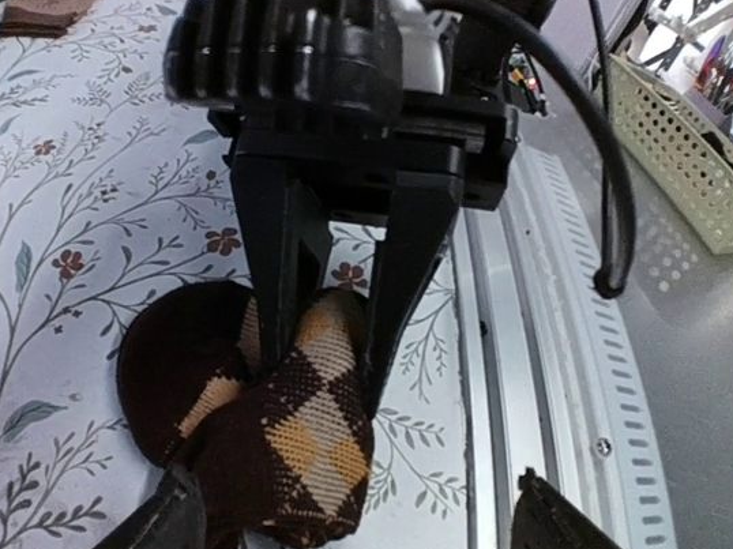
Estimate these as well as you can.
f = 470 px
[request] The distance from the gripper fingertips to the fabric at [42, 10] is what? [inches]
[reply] 16.9
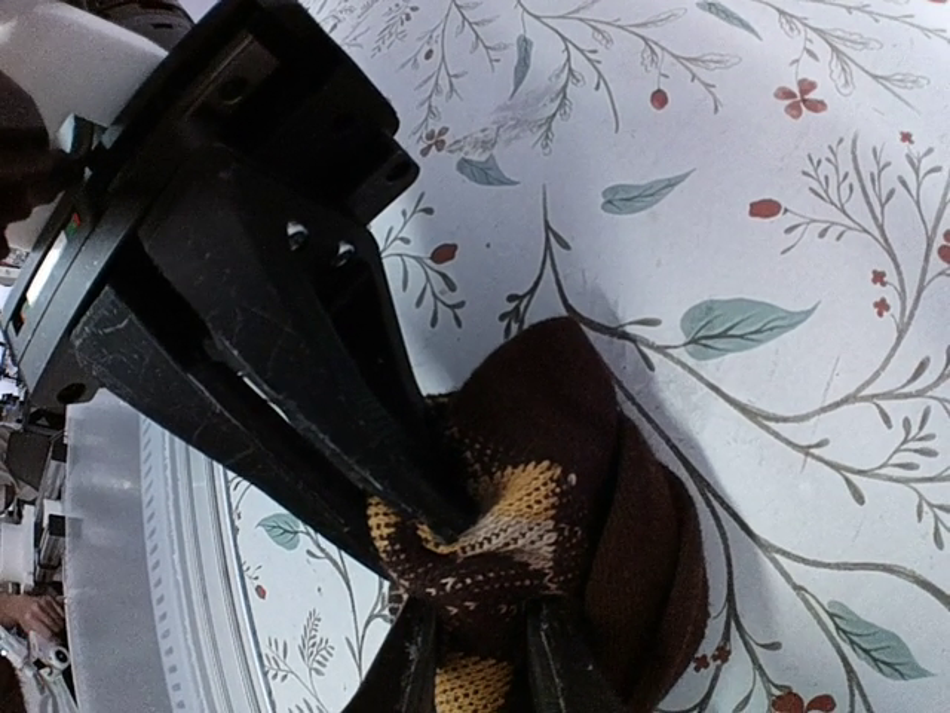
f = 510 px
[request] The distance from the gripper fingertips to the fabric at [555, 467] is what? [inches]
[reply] 1.4
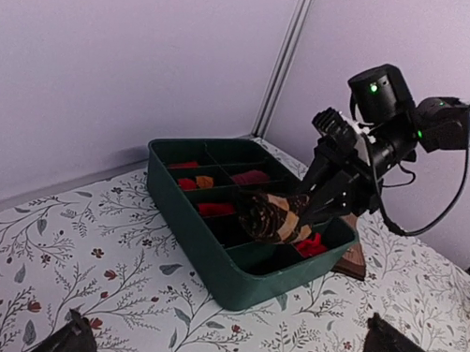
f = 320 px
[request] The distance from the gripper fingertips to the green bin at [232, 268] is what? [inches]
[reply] 10.0
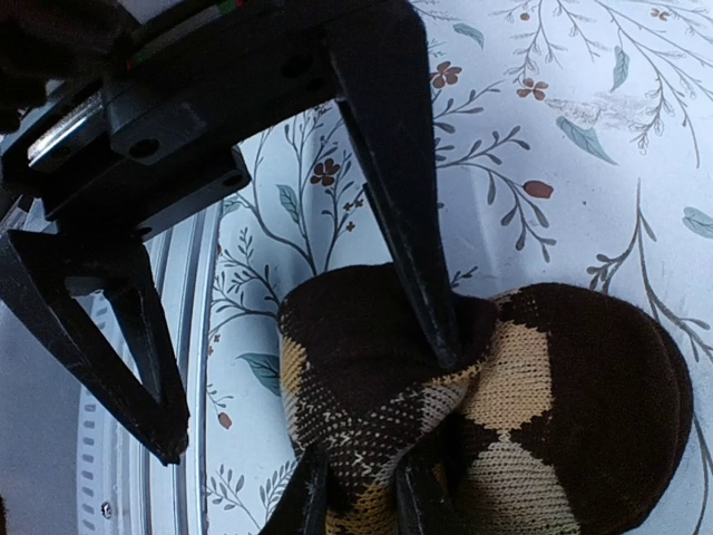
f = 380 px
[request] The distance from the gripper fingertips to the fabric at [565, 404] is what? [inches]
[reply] 2.2
